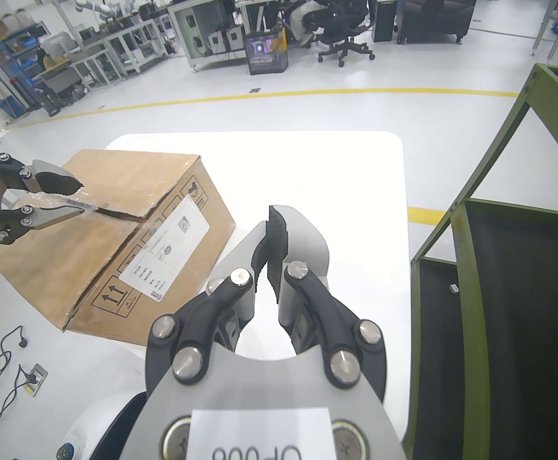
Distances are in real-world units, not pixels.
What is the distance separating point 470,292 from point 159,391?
60.1 centimetres

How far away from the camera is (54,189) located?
23.0 cm

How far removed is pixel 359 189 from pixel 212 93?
2.699 m

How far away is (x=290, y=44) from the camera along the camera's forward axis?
2.913 meters

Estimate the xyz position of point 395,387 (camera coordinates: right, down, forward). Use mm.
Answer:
(145, 184, 225)

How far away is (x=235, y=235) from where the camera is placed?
0.401 metres

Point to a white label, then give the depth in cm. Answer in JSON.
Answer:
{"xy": [165, 249], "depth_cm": 27.1}

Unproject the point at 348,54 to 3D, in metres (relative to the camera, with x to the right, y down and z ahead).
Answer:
(0.992, -2.132, 2.416)

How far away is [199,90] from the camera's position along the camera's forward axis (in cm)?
258.8

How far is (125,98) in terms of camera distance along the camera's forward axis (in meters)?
3.058

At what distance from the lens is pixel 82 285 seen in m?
0.196

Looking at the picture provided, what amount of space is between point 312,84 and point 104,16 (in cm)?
441.9

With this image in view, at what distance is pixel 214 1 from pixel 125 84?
206.6 centimetres

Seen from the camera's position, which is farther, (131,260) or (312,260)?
(131,260)

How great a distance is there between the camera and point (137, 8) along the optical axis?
359.8 centimetres

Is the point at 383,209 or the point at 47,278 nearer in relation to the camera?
the point at 47,278

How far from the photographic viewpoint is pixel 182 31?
2748 millimetres

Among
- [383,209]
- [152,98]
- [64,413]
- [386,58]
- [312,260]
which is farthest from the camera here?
[152,98]
